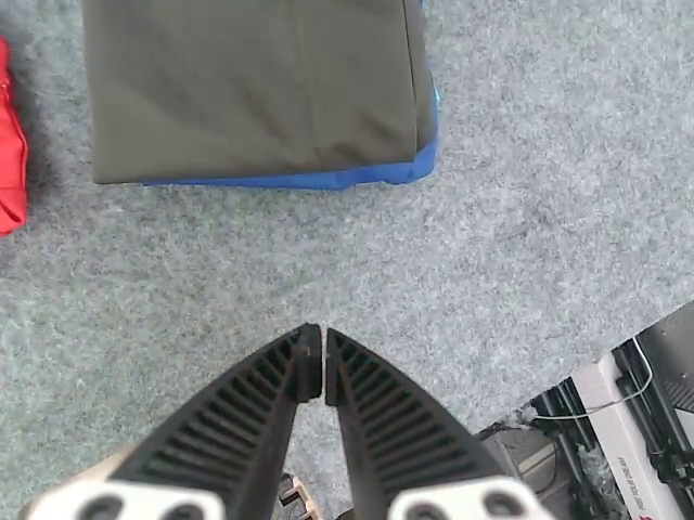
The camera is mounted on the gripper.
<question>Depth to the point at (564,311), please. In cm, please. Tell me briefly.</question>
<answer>From the lens, the point at (564,311) is about 31.8 centimetres away.</answer>
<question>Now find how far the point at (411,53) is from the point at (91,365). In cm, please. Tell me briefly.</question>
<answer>The straight-line distance between the point at (91,365) and the point at (411,53) is 21.6 centimetres.</answer>
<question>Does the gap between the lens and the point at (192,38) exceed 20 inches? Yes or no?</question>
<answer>no</answer>
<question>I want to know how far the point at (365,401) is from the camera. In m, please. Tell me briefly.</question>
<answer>The camera sees the point at (365,401) at a depth of 0.105 metres.</answer>
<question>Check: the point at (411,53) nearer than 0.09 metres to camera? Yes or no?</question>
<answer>no</answer>
